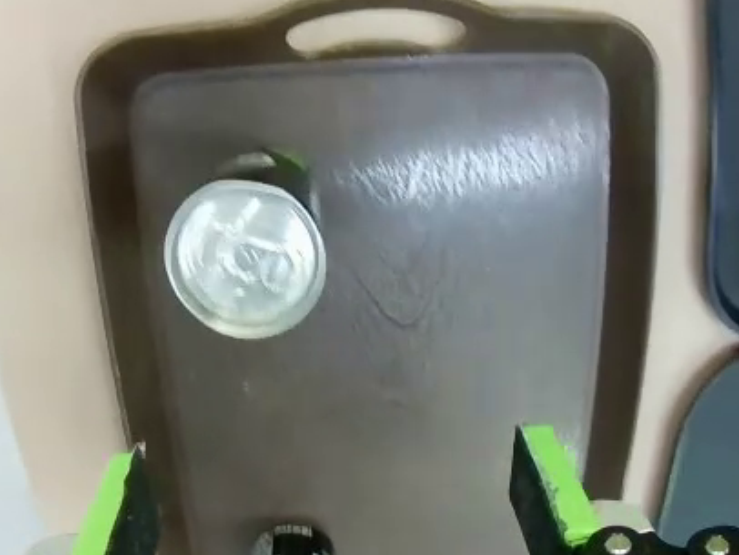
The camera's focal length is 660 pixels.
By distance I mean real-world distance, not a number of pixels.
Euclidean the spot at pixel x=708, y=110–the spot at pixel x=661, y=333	135mm
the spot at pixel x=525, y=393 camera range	370mm
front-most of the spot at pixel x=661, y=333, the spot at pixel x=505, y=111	the spot at pixel x=505, y=111
